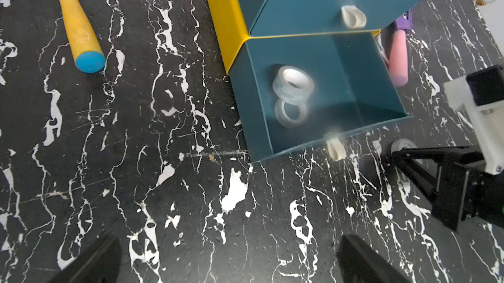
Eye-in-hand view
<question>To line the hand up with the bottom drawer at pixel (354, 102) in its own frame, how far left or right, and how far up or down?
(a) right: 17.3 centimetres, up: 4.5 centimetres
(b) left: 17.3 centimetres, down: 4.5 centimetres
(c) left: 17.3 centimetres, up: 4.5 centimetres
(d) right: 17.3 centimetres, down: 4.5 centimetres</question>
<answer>d</answer>
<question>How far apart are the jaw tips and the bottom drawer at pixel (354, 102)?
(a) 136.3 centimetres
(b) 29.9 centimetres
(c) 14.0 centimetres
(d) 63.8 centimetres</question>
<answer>b</answer>
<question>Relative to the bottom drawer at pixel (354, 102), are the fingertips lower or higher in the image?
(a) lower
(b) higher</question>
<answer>a</answer>
